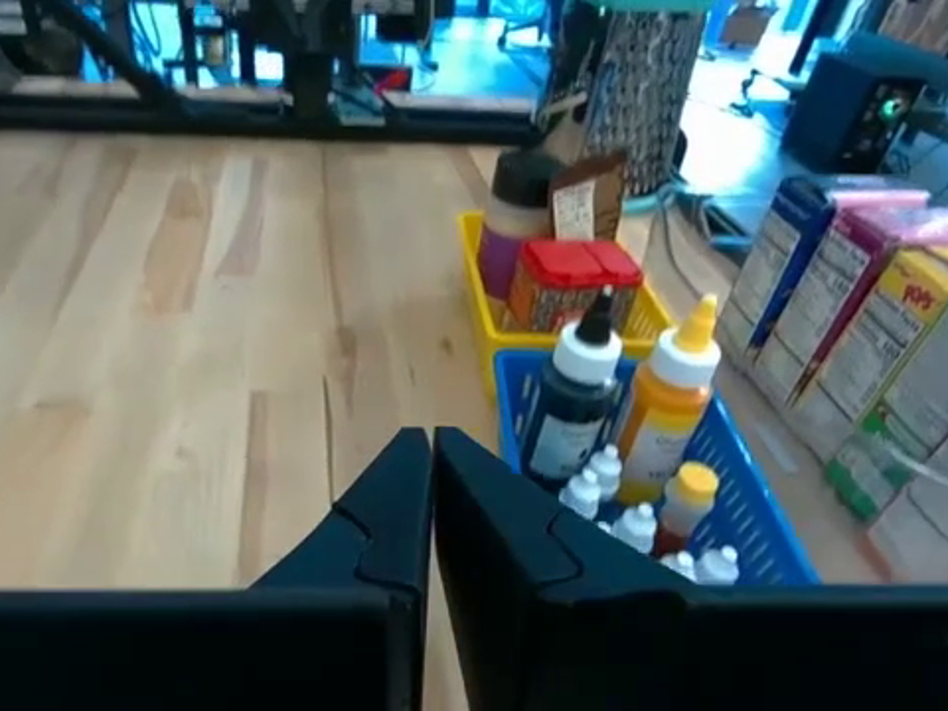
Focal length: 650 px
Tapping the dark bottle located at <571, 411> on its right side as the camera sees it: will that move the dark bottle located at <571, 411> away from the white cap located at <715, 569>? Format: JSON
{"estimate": "yes"}
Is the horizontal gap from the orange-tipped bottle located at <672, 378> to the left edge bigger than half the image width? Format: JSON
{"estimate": "yes"}
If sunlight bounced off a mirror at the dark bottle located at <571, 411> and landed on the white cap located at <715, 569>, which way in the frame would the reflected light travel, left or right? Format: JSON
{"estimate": "right"}
